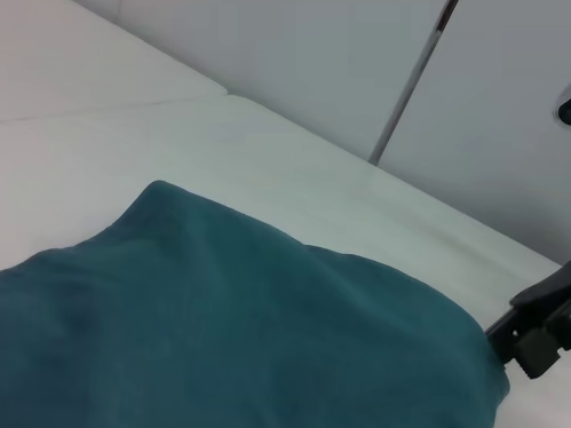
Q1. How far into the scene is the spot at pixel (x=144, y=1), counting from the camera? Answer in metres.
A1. About 0.858 metres

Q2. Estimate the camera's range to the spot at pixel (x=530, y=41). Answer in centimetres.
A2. About 70.1 centimetres

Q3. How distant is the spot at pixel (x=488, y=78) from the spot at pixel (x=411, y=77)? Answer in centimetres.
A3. About 7.9 centimetres

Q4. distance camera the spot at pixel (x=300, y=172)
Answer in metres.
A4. About 0.669 metres

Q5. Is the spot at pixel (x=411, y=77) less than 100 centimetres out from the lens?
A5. Yep

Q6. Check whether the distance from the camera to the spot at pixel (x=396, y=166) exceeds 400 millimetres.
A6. Yep

